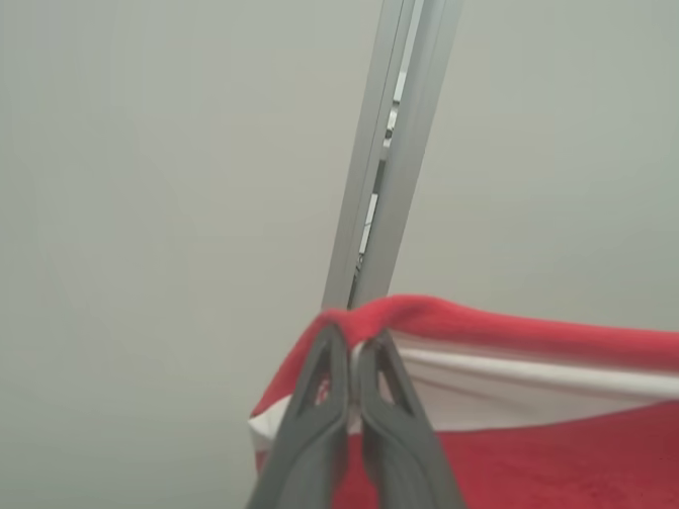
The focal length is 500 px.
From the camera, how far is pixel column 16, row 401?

It's about 412 mm away.

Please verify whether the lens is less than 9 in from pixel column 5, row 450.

no

